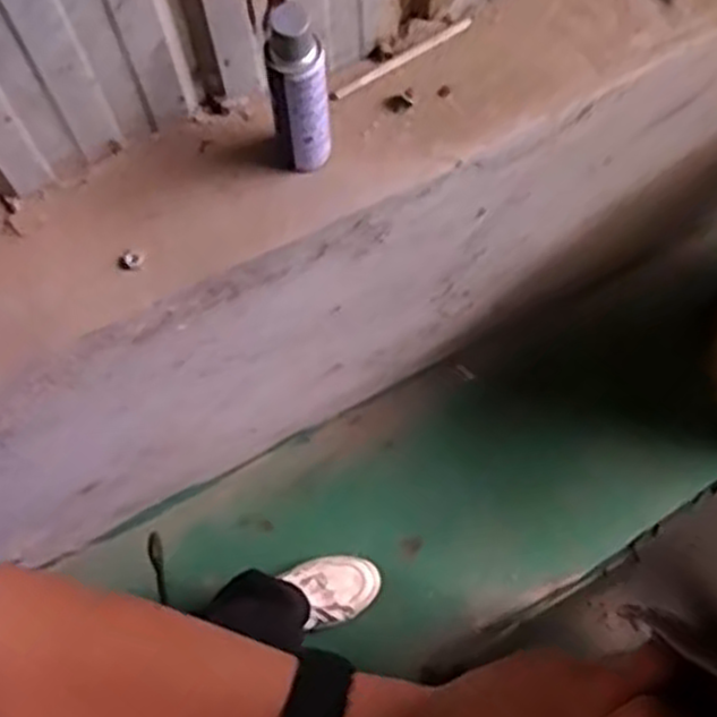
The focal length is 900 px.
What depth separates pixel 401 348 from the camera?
135.0cm

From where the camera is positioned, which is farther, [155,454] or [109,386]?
[155,454]

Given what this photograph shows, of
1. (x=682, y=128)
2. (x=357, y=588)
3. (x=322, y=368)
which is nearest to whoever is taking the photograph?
(x=682, y=128)

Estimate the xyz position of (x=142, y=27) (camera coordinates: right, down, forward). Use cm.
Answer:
(-18.4, -28.0, 79.3)

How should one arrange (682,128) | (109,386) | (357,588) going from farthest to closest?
(357,588)
(682,128)
(109,386)

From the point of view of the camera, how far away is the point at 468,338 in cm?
151.7

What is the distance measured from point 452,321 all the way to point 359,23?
53.4 cm

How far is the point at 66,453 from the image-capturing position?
1056mm

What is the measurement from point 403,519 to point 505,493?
18.5 centimetres

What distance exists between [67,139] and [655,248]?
93.8 cm

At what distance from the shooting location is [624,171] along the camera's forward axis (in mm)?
1139

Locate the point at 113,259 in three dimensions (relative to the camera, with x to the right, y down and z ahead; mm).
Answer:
(-238, -94, 885)

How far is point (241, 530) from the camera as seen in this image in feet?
4.756

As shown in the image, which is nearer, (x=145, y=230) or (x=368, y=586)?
(x=145, y=230)

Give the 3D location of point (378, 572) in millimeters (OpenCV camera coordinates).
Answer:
(33, 345, 1419)

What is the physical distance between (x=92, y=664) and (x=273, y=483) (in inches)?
44.25

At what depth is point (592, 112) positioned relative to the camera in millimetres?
969

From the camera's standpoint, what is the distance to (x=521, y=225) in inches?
44.94

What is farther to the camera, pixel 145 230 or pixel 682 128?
pixel 682 128

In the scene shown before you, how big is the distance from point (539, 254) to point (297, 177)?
18.55 inches

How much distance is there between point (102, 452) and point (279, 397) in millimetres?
263

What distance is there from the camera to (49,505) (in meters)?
1.174

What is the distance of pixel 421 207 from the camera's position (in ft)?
3.171
